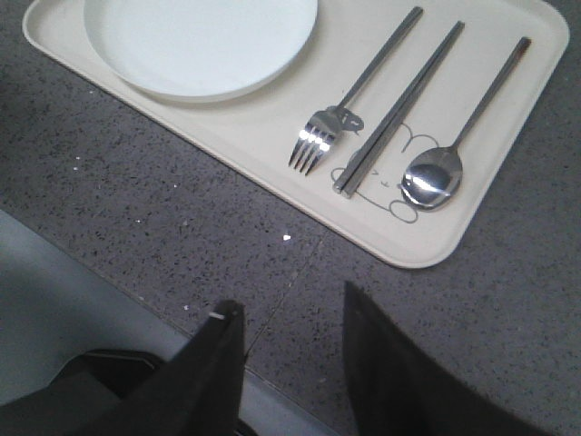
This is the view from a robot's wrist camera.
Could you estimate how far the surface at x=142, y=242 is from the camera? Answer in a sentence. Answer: From the lens, the surface at x=142, y=242 is about 30.1 centimeters away.
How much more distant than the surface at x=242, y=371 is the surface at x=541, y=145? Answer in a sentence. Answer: Relative to the surface at x=242, y=371, the surface at x=541, y=145 is further back by 22.5 centimeters.
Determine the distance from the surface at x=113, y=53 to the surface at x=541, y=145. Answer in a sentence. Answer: From the surface at x=113, y=53 to the surface at x=541, y=145 it is 33.4 centimeters.
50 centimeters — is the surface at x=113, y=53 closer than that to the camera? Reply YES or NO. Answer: YES
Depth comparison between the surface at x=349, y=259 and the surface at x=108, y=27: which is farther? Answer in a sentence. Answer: For the surface at x=349, y=259 versus the surface at x=108, y=27, the deeper object is the surface at x=108, y=27.
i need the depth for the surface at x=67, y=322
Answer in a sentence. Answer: The camera is separated from the surface at x=67, y=322 by 101.6 centimeters.
